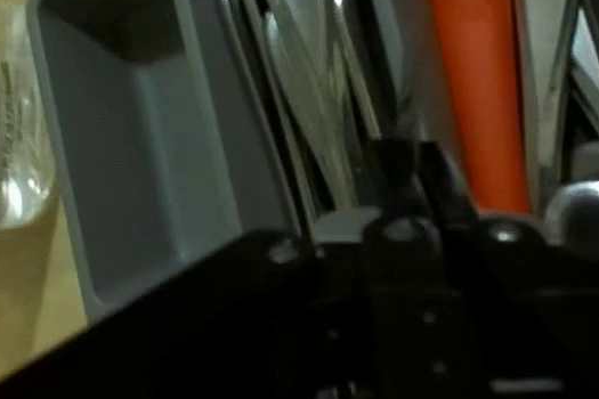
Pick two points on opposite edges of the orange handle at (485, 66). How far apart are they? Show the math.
Actual size: about 2.0 cm
Opposite edges: (444, 69), (516, 64)
Apparent size = sqrt((516 - 444)^2 + (69 - 64)^2) = 72 px
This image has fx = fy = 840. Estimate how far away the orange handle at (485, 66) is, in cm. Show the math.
Depth = focal length * actual size / apparent size = 840 * 2.0 / 72 = 23.3 cm
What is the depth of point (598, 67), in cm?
22.4
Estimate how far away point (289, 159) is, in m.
0.265
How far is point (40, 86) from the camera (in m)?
0.297
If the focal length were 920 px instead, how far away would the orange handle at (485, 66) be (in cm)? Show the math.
Depth = focal length * actual size / apparent size = 920 * 2.0 / 72 = 25.6 cm
